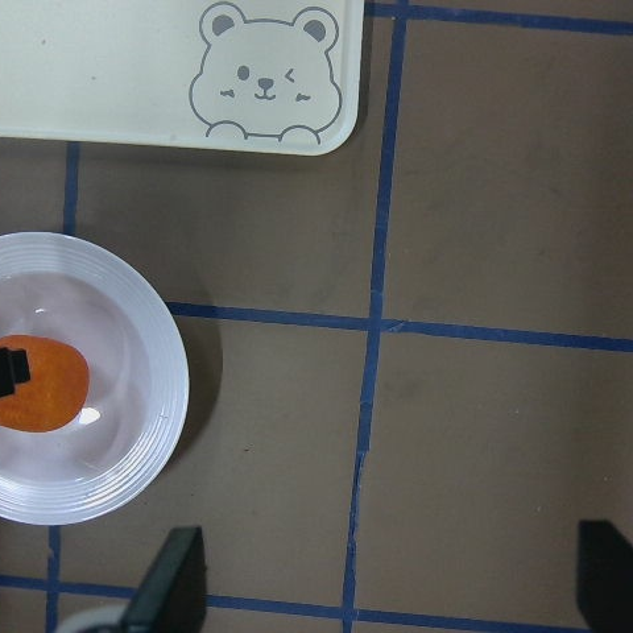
<question>Where does the cream bear tray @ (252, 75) sit relative to the end effector, in its frame, along all three axes?
[A] 0.08 metres left / 0.21 metres up / 0.33 metres forward
[B] 0.08 metres right / 0.21 metres up / 0.33 metres forward
[C] 0.08 metres right / 0.21 metres down / 0.33 metres forward
[D] 0.08 metres left / 0.21 metres down / 0.33 metres forward</question>
<answer>[A] 0.08 metres left / 0.21 metres up / 0.33 metres forward</answer>
<question>Still short of the orange after the jaws advance 0.5 metres straight ahead?
[A] No
[B] Yes</question>
<answer>[A] No</answer>
<question>How far is the white round plate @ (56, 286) from the end of the gripper fingers?
[A] 0.04 metres
[B] 0.08 metres
[C] 0.39 metres
[D] 0.18 metres</question>
<answer>[C] 0.39 metres</answer>
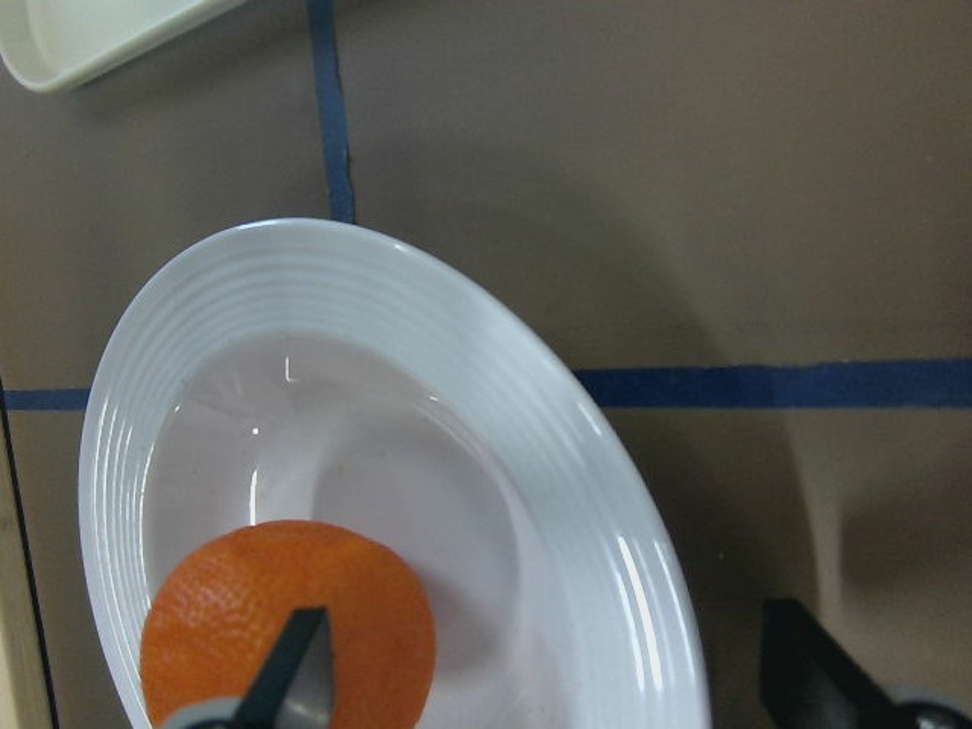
<question>Where does the white round plate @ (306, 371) sit relative to the end effector, in its frame, along all three axes?
[A] 0.07 metres right / 0.05 metres down / 0.05 metres forward
[B] 0.07 metres left / 0.05 metres up / 0.05 metres forward
[C] 0.07 metres left / 0.05 metres down / 0.05 metres forward
[D] 0.07 metres right / 0.05 metres up / 0.05 metres forward</question>
<answer>[B] 0.07 metres left / 0.05 metres up / 0.05 metres forward</answer>
<question>How far is the orange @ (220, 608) from the end of the gripper fingers?
[A] 0.03 metres
[B] 0.05 metres
[C] 0.08 metres</question>
<answer>[C] 0.08 metres</answer>
